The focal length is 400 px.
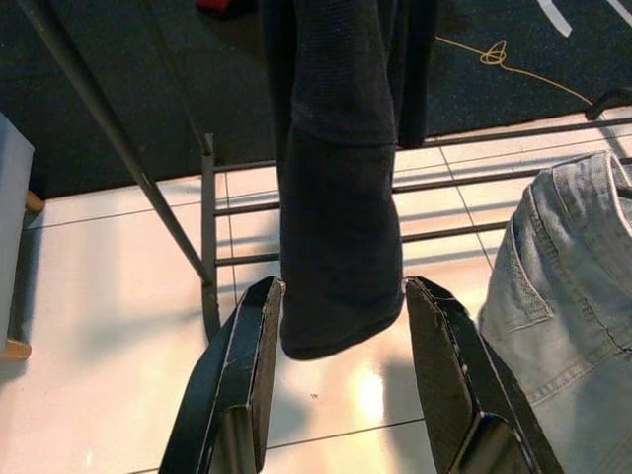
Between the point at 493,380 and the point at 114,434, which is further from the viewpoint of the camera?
the point at 114,434

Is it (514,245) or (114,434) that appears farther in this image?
(114,434)

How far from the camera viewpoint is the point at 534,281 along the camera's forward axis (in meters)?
0.38

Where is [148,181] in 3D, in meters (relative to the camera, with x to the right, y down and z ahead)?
(-0.194, -0.062, 0.456)

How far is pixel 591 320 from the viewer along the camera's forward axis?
0.34 metres

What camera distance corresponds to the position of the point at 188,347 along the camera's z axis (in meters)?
0.79

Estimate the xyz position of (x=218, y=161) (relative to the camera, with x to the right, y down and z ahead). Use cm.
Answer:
(-25.0, -18.5, 99.7)

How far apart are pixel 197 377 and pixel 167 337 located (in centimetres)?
80.3

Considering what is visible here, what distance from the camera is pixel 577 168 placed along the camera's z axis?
34.2cm

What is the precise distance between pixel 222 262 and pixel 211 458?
0.81 meters

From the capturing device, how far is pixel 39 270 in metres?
0.88

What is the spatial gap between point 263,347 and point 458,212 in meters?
0.90

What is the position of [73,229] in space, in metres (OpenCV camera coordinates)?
(-0.566, -0.015, 0.923)

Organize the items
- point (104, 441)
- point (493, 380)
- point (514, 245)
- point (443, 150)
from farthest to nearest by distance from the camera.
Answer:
point (443, 150), point (104, 441), point (514, 245), point (493, 380)

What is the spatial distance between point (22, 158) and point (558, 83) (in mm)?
1316

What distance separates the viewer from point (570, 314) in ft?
1.17

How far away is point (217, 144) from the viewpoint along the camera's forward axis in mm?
1022

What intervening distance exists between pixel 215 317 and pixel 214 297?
0.111 ft

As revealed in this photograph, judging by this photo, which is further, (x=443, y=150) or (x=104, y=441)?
(x=443, y=150)

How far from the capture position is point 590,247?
32.6 centimetres

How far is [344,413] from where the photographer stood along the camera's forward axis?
743 mm

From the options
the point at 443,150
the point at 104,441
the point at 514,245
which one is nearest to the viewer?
the point at 514,245

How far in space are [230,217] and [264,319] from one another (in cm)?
86.7
